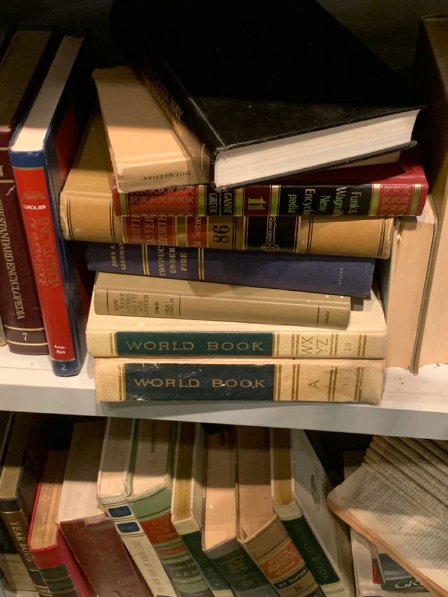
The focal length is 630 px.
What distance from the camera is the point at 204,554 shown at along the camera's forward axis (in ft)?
2.60

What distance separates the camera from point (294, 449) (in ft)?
2.56

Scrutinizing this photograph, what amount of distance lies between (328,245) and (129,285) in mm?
177

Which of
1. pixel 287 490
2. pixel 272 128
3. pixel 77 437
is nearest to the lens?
pixel 272 128

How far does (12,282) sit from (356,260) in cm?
31

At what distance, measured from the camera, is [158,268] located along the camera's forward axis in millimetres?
555

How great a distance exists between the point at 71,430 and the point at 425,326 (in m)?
0.57

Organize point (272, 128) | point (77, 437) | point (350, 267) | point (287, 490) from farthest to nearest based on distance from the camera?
point (77, 437) > point (287, 490) > point (350, 267) > point (272, 128)

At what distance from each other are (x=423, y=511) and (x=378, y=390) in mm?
300

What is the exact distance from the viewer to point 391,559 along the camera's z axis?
2.63 ft

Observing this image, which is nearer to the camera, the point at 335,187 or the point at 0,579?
the point at 335,187

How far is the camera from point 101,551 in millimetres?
816

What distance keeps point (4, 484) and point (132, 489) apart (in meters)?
0.17

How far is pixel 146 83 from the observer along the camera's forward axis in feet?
1.85

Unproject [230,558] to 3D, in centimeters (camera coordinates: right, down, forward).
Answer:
(1, 32, 76)

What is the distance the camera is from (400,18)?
0.70 m

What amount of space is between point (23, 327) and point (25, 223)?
132 mm

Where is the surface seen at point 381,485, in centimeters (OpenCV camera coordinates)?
(20, 24, 80)

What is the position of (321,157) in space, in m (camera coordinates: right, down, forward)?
(0.07, -0.11, 0.47)

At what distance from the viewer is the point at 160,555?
0.81 meters

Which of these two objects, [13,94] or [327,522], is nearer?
[13,94]

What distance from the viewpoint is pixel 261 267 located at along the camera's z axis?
54 cm

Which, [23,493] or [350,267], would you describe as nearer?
[350,267]
